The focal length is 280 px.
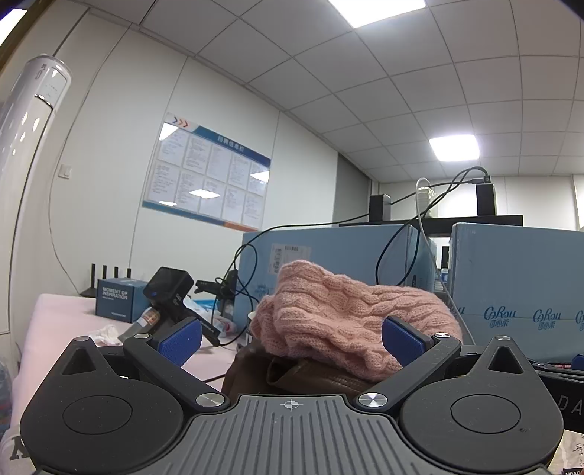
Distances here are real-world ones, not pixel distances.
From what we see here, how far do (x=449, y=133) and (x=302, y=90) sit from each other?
1685 millimetres

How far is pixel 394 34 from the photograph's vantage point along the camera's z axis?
1.498 meters

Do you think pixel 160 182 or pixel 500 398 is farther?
pixel 160 182

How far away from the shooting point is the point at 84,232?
144.9 centimetres

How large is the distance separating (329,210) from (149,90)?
247.3cm

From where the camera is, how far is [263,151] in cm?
265.4

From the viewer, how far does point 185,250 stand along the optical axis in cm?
204.5

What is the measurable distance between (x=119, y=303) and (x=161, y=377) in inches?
24.91

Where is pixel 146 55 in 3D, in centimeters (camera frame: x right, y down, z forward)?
(-116.4, -148.0, 165.2)

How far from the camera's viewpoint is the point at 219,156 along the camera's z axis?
227.7 centimetres

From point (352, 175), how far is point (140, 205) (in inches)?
116.31

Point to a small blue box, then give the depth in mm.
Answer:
[117, 299], 562 mm

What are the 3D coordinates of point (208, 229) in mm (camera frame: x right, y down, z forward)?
(-683, -71, 2213)

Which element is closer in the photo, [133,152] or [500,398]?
[500,398]

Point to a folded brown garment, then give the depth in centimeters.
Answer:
(291,378), 22.3 centimeters

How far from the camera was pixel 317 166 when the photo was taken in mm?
3282

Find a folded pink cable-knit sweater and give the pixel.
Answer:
[339,311]

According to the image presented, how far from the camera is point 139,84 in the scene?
5.448 feet

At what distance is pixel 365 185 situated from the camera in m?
4.164

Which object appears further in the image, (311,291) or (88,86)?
(88,86)
